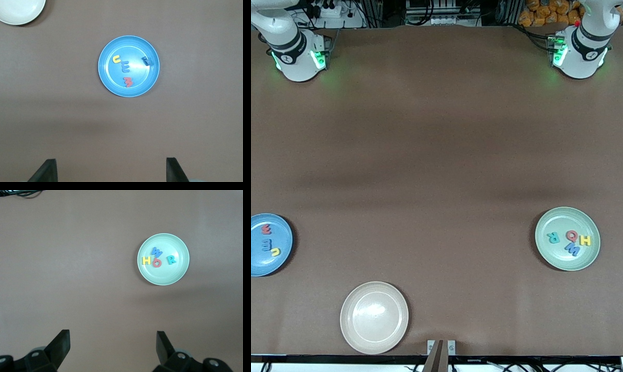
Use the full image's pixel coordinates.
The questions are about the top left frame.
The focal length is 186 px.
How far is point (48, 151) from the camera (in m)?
0.64
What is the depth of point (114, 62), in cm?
61.2
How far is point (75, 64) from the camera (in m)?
0.62
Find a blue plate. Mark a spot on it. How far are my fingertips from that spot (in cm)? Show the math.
Where the fingertips would meet: at (111, 160), depth ≈ 16.4 cm
Blue plate: at (140, 78), depth ≈ 61.6 cm
Forward = object depth − fingertip depth = 61.6 − 16.4 = 45.2 cm
Right of the fingertips ≈ 6.4 cm
Down from the fingertips ≈ -10.9 cm
Straight-line distance = √(forward² + right² + down²) = √(45.2² + 6.4² + (-10.9)²) = 46.9 cm
